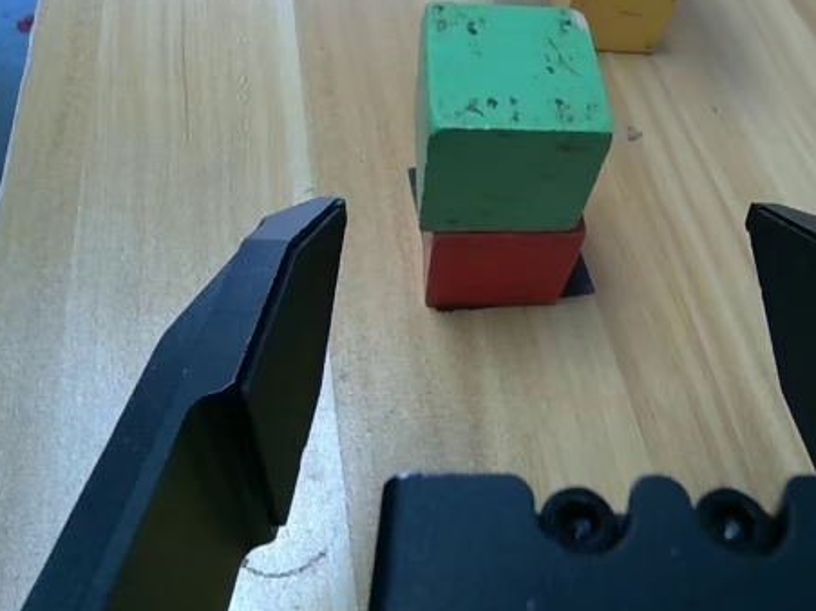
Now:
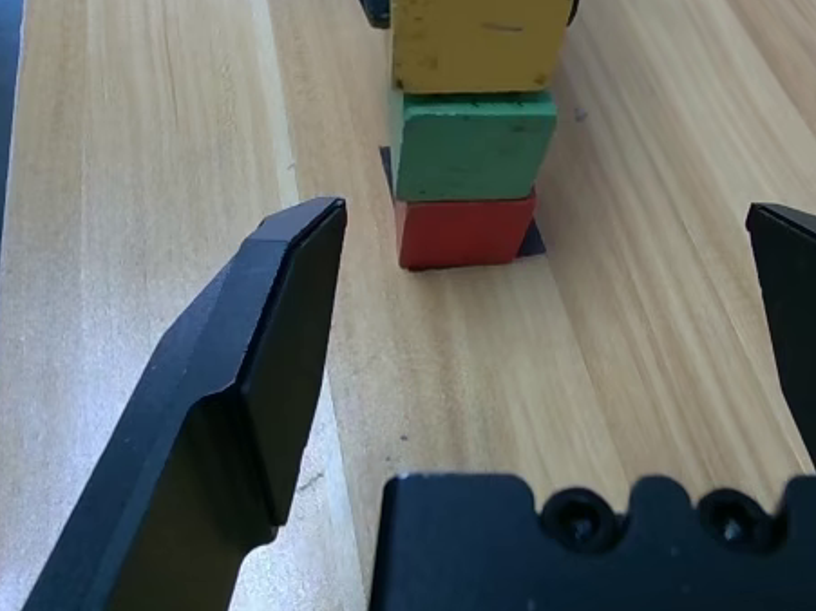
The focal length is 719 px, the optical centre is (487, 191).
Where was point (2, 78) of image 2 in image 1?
hidden
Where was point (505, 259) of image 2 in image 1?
[547, 299]
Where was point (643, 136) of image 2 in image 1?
[706, 162]
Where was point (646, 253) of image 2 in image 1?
[711, 297]
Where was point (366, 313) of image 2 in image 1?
[385, 359]
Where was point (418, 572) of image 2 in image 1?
on the gripper
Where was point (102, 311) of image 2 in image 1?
[87, 349]
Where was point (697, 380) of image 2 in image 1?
[773, 451]
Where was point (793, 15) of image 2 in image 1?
out of view
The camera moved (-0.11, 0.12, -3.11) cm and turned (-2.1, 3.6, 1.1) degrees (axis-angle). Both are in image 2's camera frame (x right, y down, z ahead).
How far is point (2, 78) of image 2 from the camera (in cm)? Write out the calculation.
Match in image 1: hidden, so can't triangulate
Depth by eye ≈ 119.9 cm
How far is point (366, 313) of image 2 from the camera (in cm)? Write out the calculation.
Match in image 1: (385, 359)
Lens distortion: small
Without the rotation = (385, 359) rotated by (2.1, -3.6, -1.1) degrees = (342, 335)
Parallax in x = 342 − 366 = -24 px
Pixels from centre = 342 − 487 = -145 px
Depth = (focal length × move right − pixels from centre × move ahead) / parallax = (719 × (-0.11) − (-145) × (-3.11)) / (-24) = (-79.09 − 450.95) / (-24) = -530.04 / (-24) = 22.1 cm
